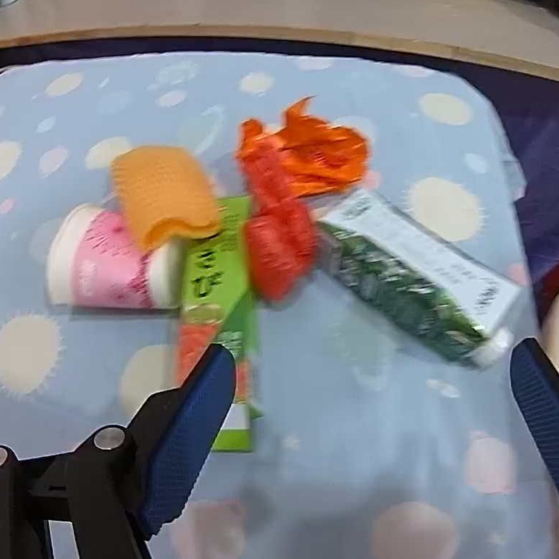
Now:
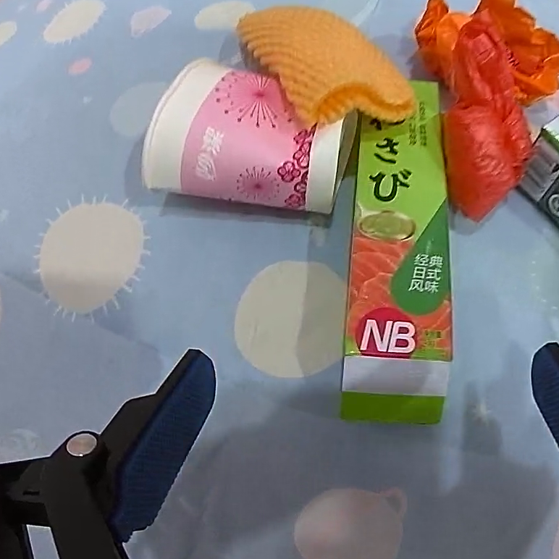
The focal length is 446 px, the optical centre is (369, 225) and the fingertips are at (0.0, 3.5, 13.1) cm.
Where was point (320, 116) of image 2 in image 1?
[150, 245]
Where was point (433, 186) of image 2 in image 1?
[238, 280]
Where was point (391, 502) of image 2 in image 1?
[232, 510]
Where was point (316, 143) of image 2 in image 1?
[151, 263]
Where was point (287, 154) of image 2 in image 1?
[134, 273]
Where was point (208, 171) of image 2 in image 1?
[87, 290]
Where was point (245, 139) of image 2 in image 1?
[107, 265]
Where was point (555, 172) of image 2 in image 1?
[336, 253]
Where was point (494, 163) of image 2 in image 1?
[274, 258]
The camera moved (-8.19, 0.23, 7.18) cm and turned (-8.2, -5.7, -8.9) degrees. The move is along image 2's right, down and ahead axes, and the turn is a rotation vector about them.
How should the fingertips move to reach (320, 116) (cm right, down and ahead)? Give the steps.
Match in image 1: (150, 245)
Lens distortion: too large to triangulate
Estimated depth ≈ 17.7 cm
Right of the camera = (x - centre x) · depth / focal length = (320 - 369) · 17.7 / 446 = -1.9 cm
Down from the camera = (y - centre y) · depth / focal length = (116 - 225) · 17.7 / 446 = -4.3 cm
From the fingertips = (right, down, depth) - fingertips = (-1.9, -4.3, 17.7) - (0.0, 3.5, 13.1) = (-1.9, -7.8, 4.6) cm
Would closing now pinch that exact spot? no
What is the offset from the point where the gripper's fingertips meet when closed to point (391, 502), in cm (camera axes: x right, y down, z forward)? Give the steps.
Match in image 1: (232, 510)
Lens distortion: too large to triangulate
Estimated depth ≈ 15.0 cm
Right of the camera ≈ 0.8 cm
Down from the camera ≈ 10.9 cm
From the fingertips = (right, down, depth) - fingertips = (0.8, 10.9, 15.0) - (0.0, 3.5, 13.1) = (0.8, 7.4, 1.9) cm
Would closing now pinch that exact spot? no
